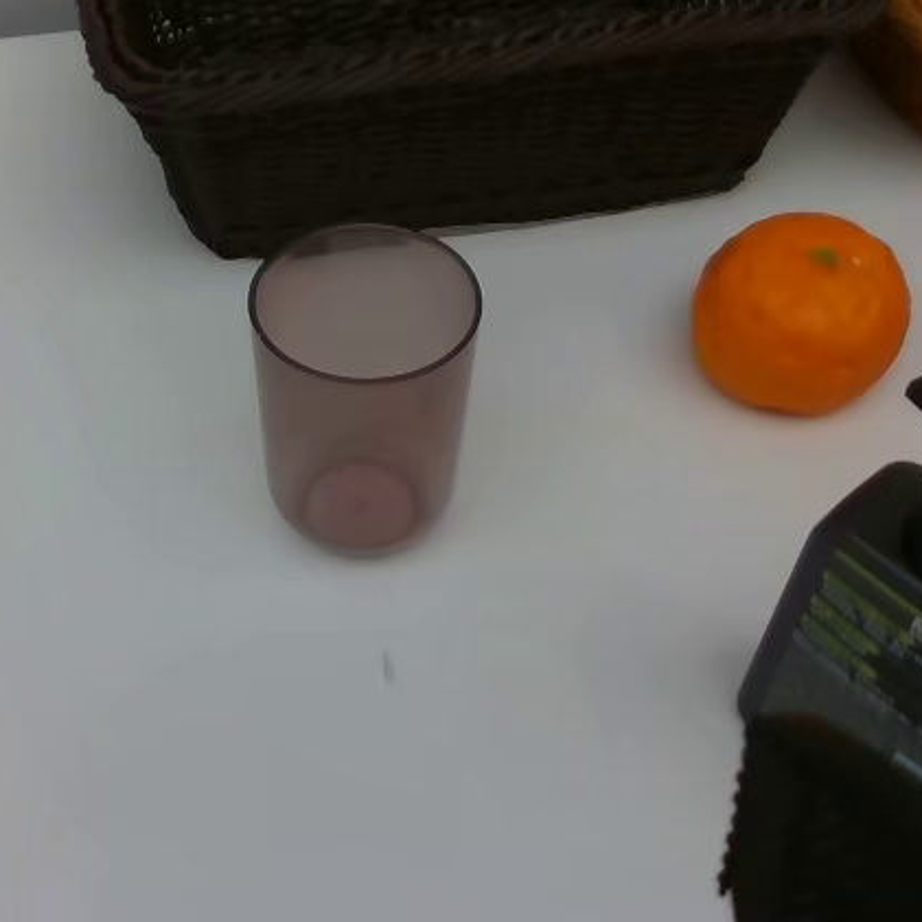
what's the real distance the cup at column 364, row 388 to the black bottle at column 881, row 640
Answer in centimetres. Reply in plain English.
From the cup at column 364, row 388 to the black bottle at column 881, row 640 it is 14.8 cm.
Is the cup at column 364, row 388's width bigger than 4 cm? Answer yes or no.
yes
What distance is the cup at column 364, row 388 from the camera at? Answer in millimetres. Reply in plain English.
The depth of the cup at column 364, row 388 is 377 mm.
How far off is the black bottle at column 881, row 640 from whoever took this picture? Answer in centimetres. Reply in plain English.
Seen from the camera, the black bottle at column 881, row 640 lies at a depth of 34.0 cm.
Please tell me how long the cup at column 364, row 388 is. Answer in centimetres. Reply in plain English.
The span of the cup at column 364, row 388 along its longest direction is 11.1 cm.
